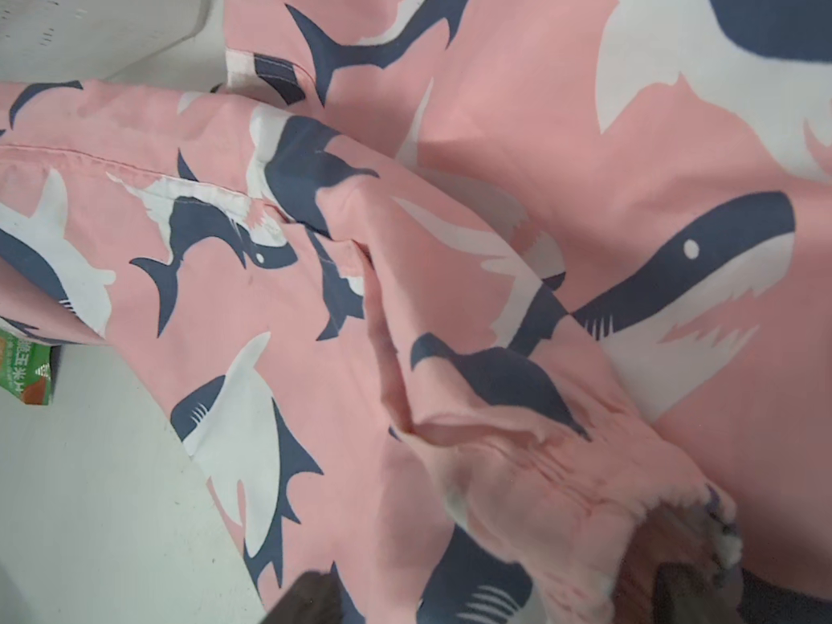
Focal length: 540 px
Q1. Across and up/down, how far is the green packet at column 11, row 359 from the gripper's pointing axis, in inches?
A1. The gripper should go 12.8 in to the left and 5.9 in down.

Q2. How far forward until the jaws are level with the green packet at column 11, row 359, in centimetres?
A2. 27.0 cm in the pointing direction.

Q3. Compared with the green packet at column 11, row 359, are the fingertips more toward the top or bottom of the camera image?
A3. The fingertips are closer to the bottom edge than the green packet at column 11, row 359.

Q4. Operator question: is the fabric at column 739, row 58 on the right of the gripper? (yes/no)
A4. Yes

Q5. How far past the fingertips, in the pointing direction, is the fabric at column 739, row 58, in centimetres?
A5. About 6.3 cm along the axis.

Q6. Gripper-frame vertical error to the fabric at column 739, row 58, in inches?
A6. In the gripper's frame, the vertical correction needed to align with the fabric at column 739, row 58 is 2.9 in up.

